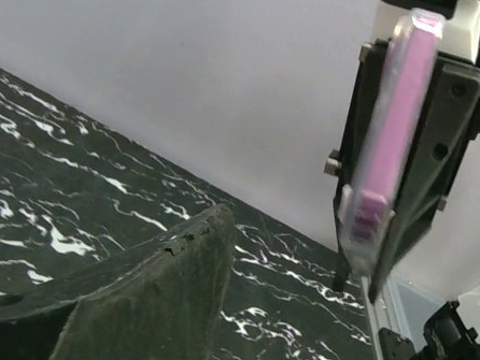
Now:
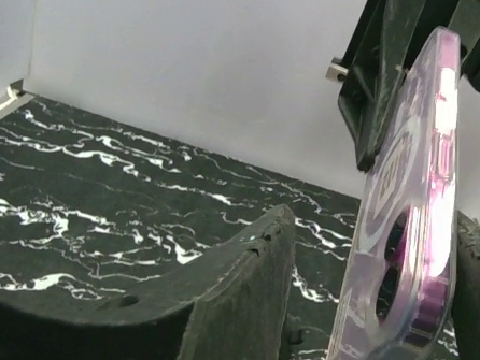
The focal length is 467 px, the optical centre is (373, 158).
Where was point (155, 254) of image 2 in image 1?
[25, 234]
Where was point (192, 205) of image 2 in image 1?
[80, 185]
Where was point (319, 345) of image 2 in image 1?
out of view
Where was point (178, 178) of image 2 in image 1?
[68, 151]
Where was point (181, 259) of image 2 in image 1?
[57, 246]
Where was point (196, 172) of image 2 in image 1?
[91, 148]
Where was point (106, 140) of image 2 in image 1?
out of view
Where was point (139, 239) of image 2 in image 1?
[7, 212]
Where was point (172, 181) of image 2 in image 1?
[61, 152]
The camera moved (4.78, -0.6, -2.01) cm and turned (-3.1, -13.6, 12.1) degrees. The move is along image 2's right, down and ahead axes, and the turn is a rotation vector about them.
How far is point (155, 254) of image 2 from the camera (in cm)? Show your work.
In image 1: (25, 234)
Lens distortion: too large to triangulate
Depth ≈ 52.5 cm
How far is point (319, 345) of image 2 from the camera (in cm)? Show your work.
In image 1: out of view, so can't triangulate
Depth ≈ 51.2 cm
